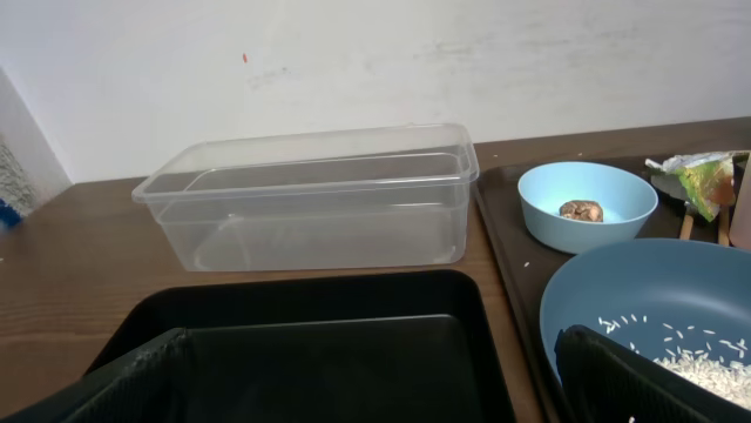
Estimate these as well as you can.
Question: What forward distance along the tool axis separates the fingertips from the small light-blue bowl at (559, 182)? Reply in plain English.
Answer: Something like 30.9 centimetres.

Question: The small light-blue bowl, left of the hand or right of it? Reply in plain English.
Answer: Right, that's it.

